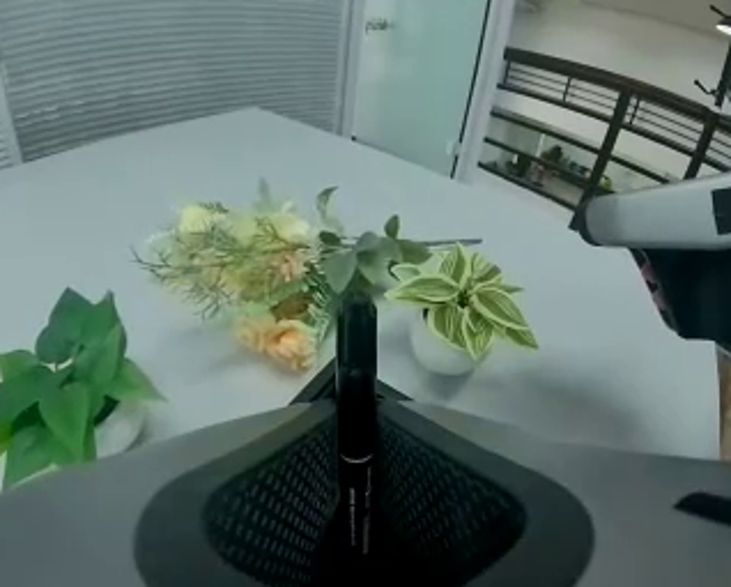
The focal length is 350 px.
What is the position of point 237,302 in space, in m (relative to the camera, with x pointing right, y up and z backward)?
(-0.090, -0.008, -0.239)

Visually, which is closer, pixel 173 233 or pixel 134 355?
pixel 134 355

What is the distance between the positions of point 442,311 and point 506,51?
212.7 centimetres

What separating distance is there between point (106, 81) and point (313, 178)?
0.727 meters

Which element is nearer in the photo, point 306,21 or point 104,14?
point 104,14

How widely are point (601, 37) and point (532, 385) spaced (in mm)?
5408

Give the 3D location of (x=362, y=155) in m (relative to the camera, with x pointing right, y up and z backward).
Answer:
(-0.006, 0.250, -0.594)

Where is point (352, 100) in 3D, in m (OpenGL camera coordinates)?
(-0.048, 0.763, -1.233)

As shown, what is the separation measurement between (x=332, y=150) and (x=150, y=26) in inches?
26.28

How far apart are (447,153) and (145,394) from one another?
215.3 cm

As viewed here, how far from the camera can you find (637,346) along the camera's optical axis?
30.7 centimetres

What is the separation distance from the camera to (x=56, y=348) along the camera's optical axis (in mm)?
165

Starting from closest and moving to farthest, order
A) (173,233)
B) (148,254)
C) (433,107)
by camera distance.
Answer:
(173,233)
(148,254)
(433,107)

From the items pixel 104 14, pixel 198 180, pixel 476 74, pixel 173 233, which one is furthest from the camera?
pixel 476 74

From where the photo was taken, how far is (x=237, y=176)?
489 millimetres

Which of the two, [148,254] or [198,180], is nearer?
[148,254]

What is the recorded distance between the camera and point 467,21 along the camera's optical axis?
1483mm

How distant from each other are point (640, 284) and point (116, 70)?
3.933 ft

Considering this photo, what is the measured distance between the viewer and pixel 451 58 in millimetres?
1653

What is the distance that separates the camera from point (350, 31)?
1.023 m

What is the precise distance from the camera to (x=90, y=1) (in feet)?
1.696

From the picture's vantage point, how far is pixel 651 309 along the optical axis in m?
0.351

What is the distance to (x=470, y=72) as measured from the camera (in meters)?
1.647
